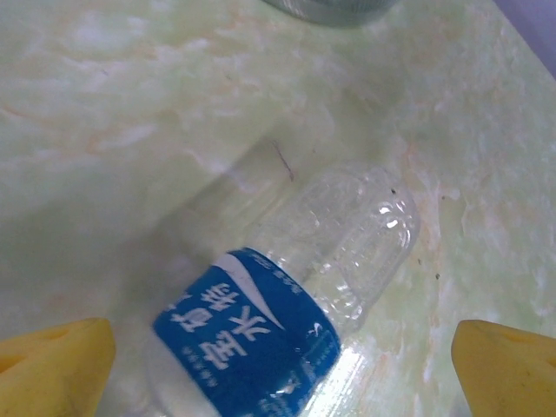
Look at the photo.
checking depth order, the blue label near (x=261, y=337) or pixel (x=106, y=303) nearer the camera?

the blue label near (x=261, y=337)

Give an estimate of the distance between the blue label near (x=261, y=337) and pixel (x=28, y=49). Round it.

My estimate is 17 cm.

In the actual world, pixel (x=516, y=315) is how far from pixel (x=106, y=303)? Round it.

About 28 cm apart.

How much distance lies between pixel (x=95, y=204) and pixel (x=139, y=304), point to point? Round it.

I'd say 5 cm.

